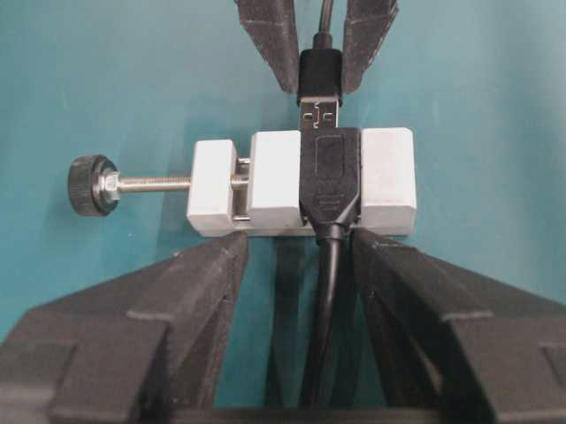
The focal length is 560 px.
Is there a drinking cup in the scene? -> No, there is not.
What is the depth value of the female connector at pixel (329, 177)? -> Depth: 15.5 cm.
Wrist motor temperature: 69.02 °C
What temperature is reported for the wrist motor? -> The reported wrist motor temperature is 69.02 °C.
Can you tell how far the white block at pixel (275, 181) is from the camera? -> The white block at pixel (275, 181) sits about 15.7 cm away.
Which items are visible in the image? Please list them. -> White clamp, black knob, threaded rod, USB plug, black cables, gripper fingers
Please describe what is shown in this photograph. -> A white clamp with a black knob holds a black cable connector on a teal surface, while dark gripper fingers at the top hold another black cable with a metal USB plug.
